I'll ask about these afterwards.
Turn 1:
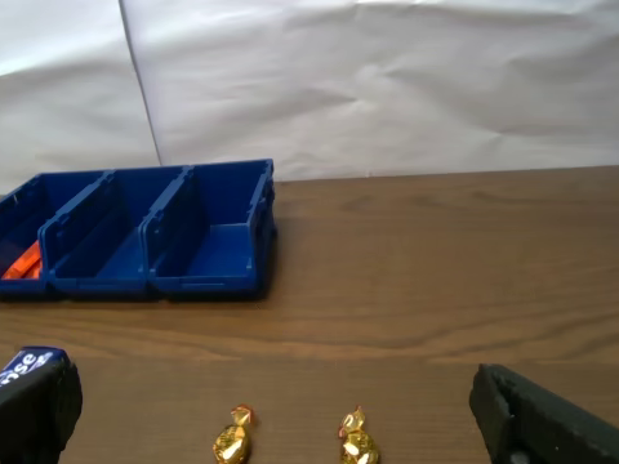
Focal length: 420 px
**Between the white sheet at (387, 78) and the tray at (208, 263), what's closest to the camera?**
the tray

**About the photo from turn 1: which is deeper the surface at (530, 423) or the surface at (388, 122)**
the surface at (388, 122)

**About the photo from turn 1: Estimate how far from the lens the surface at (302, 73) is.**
about 0.521 m

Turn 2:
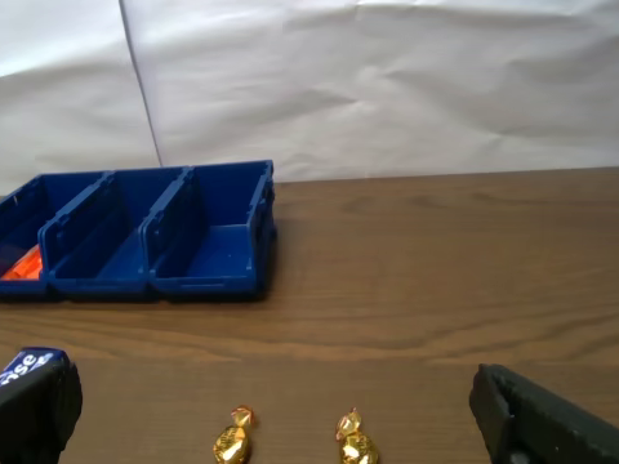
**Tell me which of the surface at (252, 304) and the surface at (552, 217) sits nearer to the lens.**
the surface at (252, 304)

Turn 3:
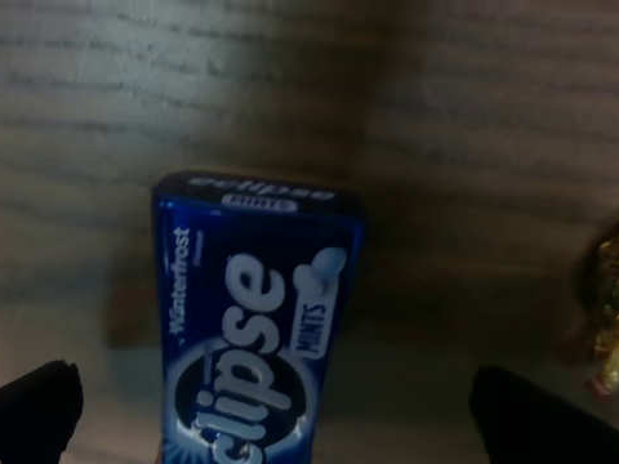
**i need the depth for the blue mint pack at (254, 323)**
about 0.079 m

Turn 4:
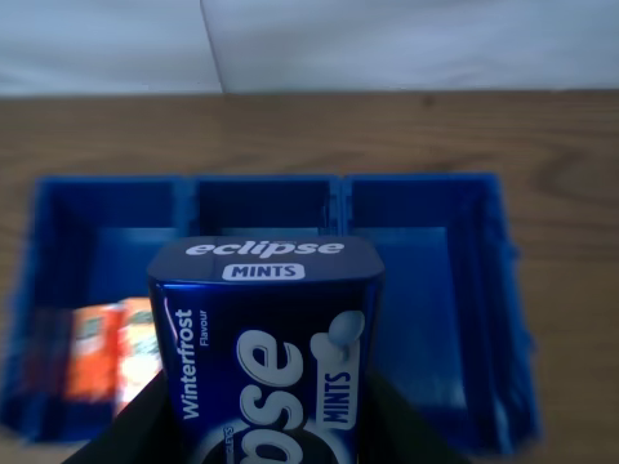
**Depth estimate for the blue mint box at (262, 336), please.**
about 0.061 m

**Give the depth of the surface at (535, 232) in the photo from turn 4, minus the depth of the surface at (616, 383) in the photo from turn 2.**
0.061 m

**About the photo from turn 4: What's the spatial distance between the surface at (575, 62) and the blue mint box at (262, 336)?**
about 0.426 m

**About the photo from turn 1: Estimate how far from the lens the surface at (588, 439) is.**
about 0.068 m

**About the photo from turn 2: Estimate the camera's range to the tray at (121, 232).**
about 0.484 m

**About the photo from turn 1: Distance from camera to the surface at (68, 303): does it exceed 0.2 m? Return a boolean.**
true

